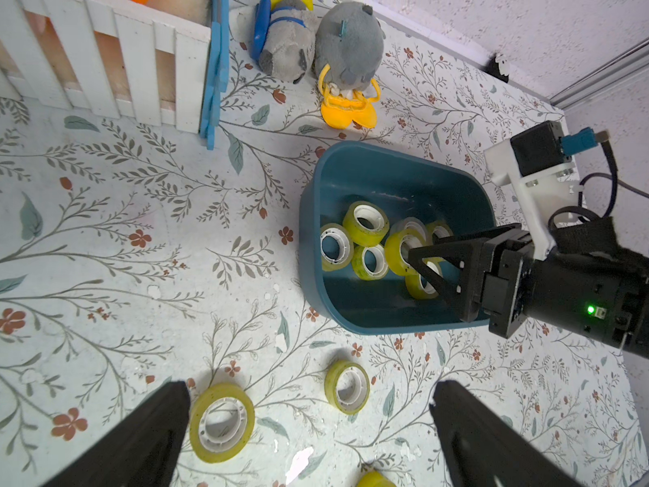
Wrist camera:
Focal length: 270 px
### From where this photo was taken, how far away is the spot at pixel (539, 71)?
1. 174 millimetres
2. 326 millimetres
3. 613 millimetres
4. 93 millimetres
3

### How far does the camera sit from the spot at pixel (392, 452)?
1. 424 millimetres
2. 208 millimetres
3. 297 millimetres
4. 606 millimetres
3

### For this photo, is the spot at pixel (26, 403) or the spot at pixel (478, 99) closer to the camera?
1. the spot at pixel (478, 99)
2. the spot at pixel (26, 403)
2

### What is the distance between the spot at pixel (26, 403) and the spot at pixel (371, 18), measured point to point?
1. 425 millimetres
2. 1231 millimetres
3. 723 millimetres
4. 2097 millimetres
1

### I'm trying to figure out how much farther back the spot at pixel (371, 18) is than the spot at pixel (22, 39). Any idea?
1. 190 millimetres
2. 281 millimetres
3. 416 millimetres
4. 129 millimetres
4

